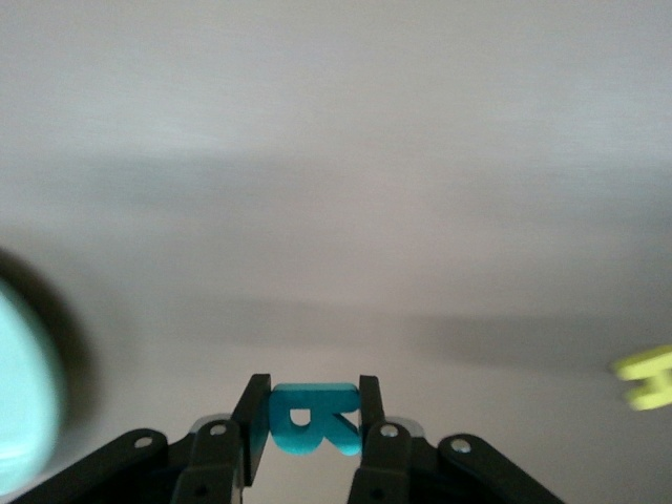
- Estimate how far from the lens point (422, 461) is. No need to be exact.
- I'd say 0.11 metres.
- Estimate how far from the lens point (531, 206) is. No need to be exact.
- I'd say 0.22 metres.
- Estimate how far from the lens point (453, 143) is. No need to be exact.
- I'd say 0.22 metres.
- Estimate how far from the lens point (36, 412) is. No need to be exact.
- I'd say 0.27 metres.
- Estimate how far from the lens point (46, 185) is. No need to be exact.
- I'd say 0.26 metres.
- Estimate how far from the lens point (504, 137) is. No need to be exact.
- I'd say 0.21 metres.
